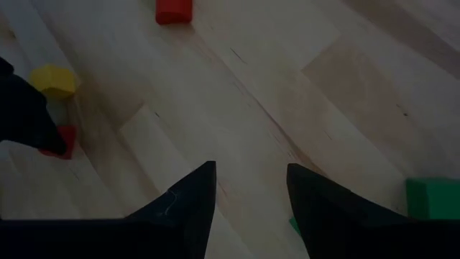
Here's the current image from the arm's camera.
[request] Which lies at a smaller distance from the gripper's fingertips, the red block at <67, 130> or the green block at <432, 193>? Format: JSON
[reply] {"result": "green block"}
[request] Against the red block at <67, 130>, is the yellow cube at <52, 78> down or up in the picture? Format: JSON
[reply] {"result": "up"}
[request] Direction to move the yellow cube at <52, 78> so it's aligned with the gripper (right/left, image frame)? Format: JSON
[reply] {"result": "right"}
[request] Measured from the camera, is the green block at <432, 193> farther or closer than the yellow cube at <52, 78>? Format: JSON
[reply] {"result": "closer"}
